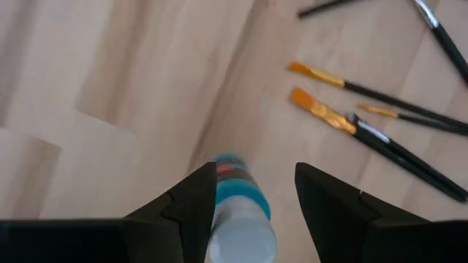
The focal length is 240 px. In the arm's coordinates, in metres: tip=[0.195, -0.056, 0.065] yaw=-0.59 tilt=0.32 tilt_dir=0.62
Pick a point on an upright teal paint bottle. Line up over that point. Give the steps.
Upright teal paint bottle: pixel (238, 212)
Going straight down, the gripper lands at: (238, 153)
Error right in the picture: about -0.011 m
Error up in the picture: about -0.010 m
Picture right, in the arm's axes = (cos(yaw), sin(yaw)) = (cos(-0.59), sin(-0.59)) = (0.831, -0.556)
Picture up, in the arm's axes = (-sin(yaw), cos(yaw)) = (0.556, 0.831)
Move = error right * picture right + error up * picture up = -0.011 * (0.831, -0.556) + (-0.010) * (0.556, 0.831) = (-0.015, -0.002) m
Goal = tip + move = (0.195, -0.056) + (-0.015, -0.002) = (0.180, -0.058) m
Length of the move = sqrt((-0.015)^2 + (-0.002)^2) = 0.015 m
Lined up before the move (within 0.02 m)? 0.015 < 0.02, so yes
